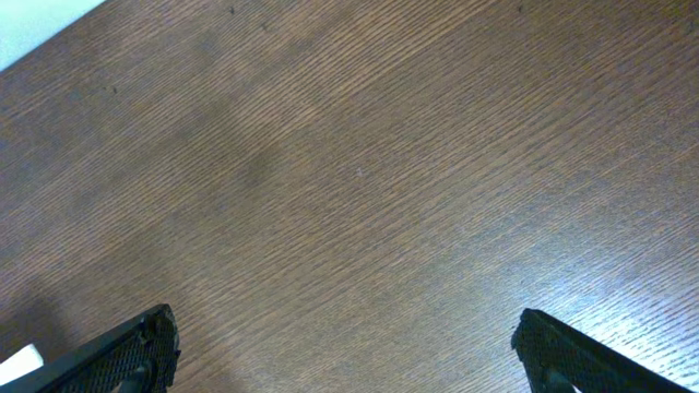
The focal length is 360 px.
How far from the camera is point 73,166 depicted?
239mm

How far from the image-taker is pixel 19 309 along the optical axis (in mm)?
238

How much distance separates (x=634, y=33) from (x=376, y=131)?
0.169 m

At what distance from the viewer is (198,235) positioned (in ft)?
0.759

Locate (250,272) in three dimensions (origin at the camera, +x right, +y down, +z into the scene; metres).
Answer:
(-0.062, 0.050, 0.228)

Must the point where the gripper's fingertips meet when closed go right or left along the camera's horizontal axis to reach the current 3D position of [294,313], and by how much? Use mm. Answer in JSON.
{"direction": "left", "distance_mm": 33}

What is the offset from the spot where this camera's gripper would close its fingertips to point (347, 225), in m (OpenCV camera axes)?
(0.001, -0.016, 0.130)

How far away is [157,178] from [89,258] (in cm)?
7.2

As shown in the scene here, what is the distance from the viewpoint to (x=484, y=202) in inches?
8.62

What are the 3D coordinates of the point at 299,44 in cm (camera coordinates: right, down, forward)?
(-3.0, -9.9, 23.1)

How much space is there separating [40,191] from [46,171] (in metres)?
0.014

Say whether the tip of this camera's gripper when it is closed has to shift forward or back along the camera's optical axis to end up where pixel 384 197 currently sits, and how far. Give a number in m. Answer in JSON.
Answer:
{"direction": "forward", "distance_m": 0.129}

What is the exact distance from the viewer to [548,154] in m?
0.217

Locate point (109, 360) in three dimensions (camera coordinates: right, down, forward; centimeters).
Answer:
(-4.6, 3.2, 6.9)

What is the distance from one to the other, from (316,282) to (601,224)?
178 mm

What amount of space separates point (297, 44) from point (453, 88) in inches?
4.12

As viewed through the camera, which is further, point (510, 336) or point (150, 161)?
point (150, 161)

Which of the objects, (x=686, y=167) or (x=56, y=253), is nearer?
(x=686, y=167)

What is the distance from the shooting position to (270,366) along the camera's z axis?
0.225 m

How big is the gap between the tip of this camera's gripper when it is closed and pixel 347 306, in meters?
0.133

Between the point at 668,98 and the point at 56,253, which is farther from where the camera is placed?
the point at 56,253

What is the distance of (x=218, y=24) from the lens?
0.235 metres

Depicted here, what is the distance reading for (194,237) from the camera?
0.232 metres

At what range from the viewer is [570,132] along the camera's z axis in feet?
0.710

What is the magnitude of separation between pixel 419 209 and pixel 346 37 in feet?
0.393
